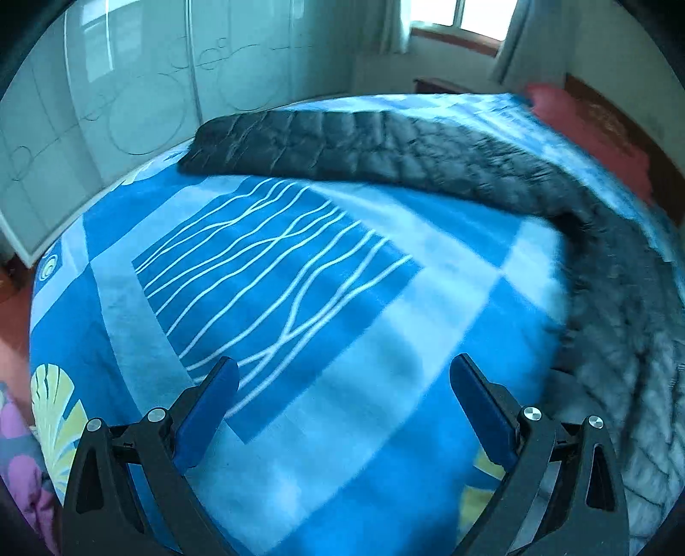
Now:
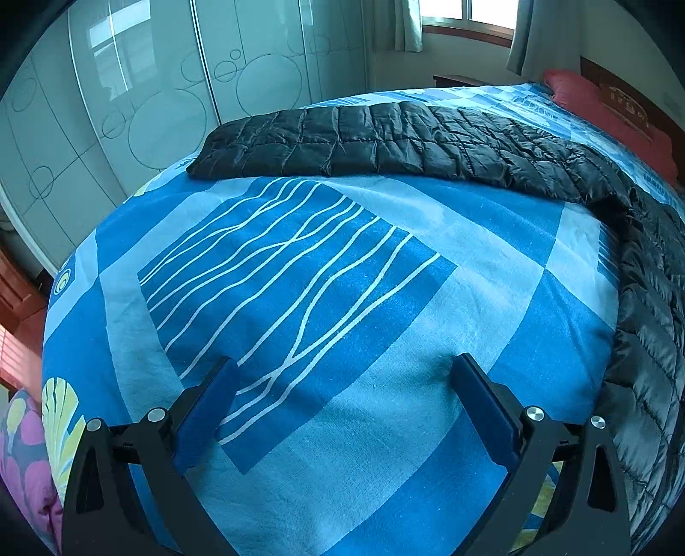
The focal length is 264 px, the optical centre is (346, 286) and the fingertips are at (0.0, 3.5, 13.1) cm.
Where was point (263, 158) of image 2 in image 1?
[254, 159]
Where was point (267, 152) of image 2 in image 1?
[258, 153]
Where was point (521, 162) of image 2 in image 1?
[488, 178]
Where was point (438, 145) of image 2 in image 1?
[414, 158]
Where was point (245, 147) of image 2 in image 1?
[236, 145]
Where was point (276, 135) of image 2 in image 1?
[266, 136]
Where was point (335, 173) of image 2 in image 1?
[319, 178]
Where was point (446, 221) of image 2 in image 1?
[417, 227]
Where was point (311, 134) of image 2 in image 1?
[297, 138]
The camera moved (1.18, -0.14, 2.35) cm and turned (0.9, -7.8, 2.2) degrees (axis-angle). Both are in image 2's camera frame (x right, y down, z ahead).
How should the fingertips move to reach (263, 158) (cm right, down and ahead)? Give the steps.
In image 1: (254, 159)
Lens distortion: too large to triangulate
Estimated depth: about 21.2 cm
Right of the camera: about -7.5 cm
Down from the camera: about -11.6 cm
From the fingertips = (right, down, depth) - fingertips = (-7.5, -11.6, 21.2) - (0.0, 3.5, 13.1) = (-7.5, -15.1, 8.1) cm
Would closing now pinch that exact spot? no
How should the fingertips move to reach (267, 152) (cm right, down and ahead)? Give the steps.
In image 1: (258, 153)
Lens distortion: too large to triangulate
Estimated depth: about 21.7 cm
Right of the camera: about -7.4 cm
Down from the camera: about -12.6 cm
From the fingertips = (right, down, depth) - fingertips = (-7.4, -12.6, 21.7) - (0.0, 3.5, 13.1) = (-7.4, -16.1, 8.6) cm
Would closing now pinch that exact spot? no
